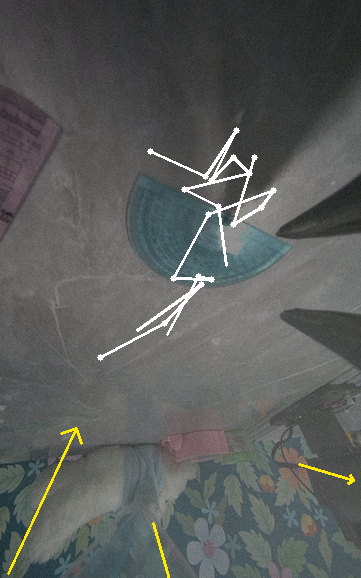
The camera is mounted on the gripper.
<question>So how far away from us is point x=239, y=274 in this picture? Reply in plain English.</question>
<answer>It's 5.6 in away.</answer>
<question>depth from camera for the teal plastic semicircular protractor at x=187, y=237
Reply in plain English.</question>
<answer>Estimated at 4.7 in.</answer>
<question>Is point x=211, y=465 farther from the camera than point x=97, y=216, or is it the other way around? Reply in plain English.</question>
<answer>My answer is point x=211, y=465.</answer>
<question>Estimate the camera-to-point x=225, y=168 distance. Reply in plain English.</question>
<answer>3.8 in.</answer>
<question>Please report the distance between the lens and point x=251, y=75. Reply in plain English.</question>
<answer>That's 3.0 in.</answer>
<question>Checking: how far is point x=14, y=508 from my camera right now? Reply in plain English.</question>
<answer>Depth: 17.7 in.</answer>
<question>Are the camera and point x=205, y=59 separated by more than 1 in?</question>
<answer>yes</answer>
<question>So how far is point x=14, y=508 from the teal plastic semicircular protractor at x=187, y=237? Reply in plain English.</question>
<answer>Roughly 28.2 in.</answer>
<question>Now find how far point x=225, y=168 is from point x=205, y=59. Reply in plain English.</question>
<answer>Around 1.5 in, point to point.</answer>
